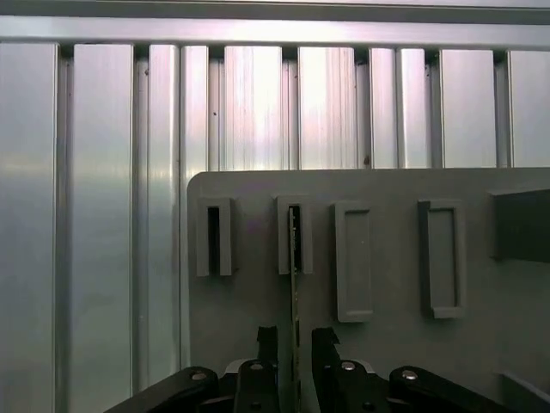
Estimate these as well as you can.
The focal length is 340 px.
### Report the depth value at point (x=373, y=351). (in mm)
Approximately 173 mm.

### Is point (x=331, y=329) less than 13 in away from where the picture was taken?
Yep.

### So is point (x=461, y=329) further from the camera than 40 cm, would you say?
Nope.

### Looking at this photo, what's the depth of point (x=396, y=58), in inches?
Roughly 7.4 in.

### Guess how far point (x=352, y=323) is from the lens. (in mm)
Around 173 mm.

